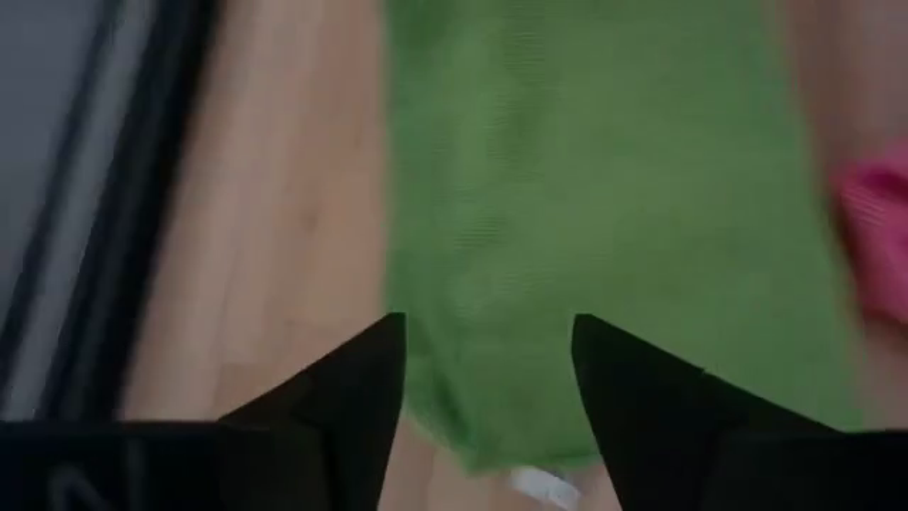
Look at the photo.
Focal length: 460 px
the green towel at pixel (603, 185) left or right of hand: right
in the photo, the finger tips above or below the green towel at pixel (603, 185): below
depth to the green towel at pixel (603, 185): 177 mm
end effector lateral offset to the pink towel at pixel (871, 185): right: 125 mm
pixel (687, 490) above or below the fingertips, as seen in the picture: below
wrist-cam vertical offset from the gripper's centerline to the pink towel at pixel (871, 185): up: 27 mm
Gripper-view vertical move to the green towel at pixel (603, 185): up
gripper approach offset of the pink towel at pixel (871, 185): 52 mm
